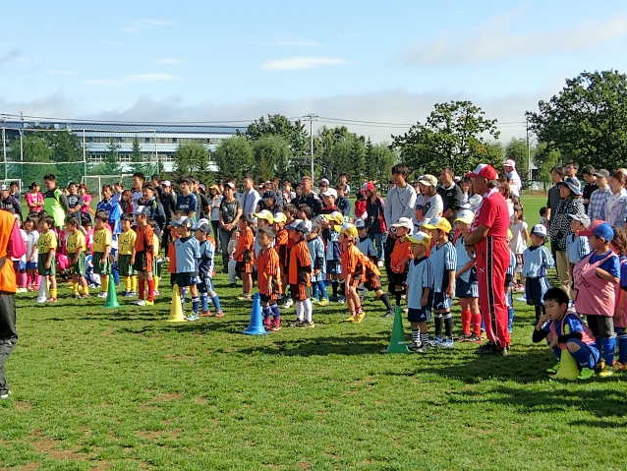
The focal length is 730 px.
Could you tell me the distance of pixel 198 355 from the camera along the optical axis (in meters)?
9.70

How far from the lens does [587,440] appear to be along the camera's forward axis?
5.99 metres

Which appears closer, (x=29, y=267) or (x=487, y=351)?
(x=487, y=351)

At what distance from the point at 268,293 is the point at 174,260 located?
2.04 metres

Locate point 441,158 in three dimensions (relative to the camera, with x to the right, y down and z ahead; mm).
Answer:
(6845, -4091, 38935)

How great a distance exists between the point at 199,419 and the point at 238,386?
114cm

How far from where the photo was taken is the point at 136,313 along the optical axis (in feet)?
43.3

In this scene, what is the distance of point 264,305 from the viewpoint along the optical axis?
451 inches

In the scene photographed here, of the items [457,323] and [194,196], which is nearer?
[457,323]

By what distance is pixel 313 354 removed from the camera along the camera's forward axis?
31.1ft

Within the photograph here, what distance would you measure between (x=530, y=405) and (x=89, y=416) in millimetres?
4221

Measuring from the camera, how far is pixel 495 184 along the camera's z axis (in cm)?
913

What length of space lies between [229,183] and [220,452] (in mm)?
11744

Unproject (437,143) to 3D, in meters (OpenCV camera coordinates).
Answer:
(6.59, -4.89, 38.65)

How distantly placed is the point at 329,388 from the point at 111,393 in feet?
7.67

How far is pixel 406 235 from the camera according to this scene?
10.0 meters

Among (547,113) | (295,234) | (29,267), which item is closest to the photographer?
(295,234)

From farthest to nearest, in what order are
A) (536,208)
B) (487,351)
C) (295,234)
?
(536,208), (295,234), (487,351)

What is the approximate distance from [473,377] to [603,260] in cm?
195

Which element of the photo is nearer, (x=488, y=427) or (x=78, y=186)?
(x=488, y=427)

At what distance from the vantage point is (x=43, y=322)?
12.5 metres

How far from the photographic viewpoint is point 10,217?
773 centimetres

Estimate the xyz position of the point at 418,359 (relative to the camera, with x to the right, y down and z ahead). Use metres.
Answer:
(1.30, 1.54, 9.05)
